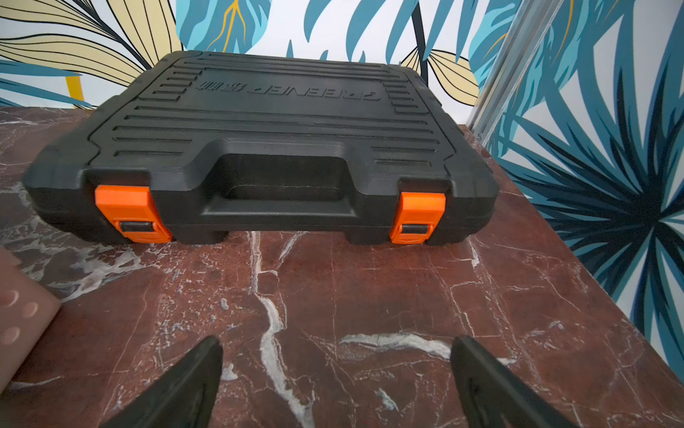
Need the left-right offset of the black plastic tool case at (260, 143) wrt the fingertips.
left 6.6 cm
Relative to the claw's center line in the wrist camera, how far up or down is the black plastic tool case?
up 4.4 cm
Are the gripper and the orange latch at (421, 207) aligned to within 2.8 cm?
no
